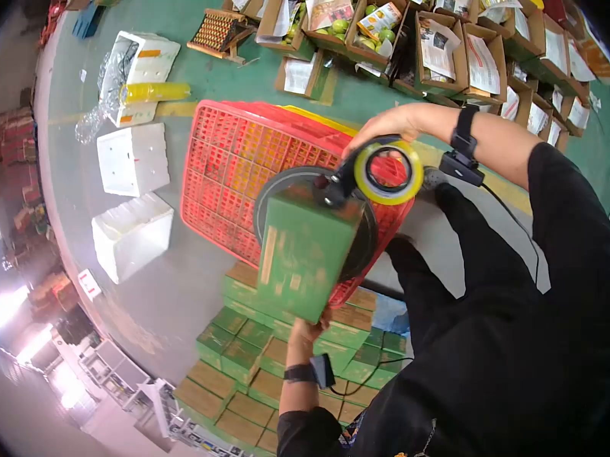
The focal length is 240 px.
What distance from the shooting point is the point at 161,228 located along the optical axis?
147.5 centimetres

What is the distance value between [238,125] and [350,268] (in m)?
0.428

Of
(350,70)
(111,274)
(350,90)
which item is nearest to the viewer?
(350,70)

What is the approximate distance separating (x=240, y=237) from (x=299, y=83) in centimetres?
68.4

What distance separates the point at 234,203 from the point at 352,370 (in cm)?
101.3

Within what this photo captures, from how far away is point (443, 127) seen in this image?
243 mm

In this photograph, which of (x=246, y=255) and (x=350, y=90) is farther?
(x=350, y=90)

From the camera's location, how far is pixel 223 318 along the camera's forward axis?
41.80 inches

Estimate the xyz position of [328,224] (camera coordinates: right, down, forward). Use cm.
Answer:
(3.5, -0.7, 34.8)

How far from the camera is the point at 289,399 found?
0.353 metres

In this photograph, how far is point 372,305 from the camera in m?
1.030

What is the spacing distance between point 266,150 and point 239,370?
950 mm

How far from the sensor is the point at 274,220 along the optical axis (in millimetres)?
377

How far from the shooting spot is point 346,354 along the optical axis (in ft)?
3.202

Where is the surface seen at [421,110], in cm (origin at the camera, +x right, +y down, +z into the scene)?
(15.9, -16.0, 25.9)

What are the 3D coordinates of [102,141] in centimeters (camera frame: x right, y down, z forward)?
(-171.1, -75.3, 132.9)

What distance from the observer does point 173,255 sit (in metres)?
1.791

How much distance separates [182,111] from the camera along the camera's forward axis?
1.179 meters

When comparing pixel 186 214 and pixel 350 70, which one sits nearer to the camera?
pixel 186 214

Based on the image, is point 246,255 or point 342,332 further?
point 342,332

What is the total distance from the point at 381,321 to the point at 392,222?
1.028 metres

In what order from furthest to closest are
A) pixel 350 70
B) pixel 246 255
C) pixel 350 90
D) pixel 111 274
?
pixel 111 274 → pixel 350 90 → pixel 350 70 → pixel 246 255

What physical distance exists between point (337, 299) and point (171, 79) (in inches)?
61.35
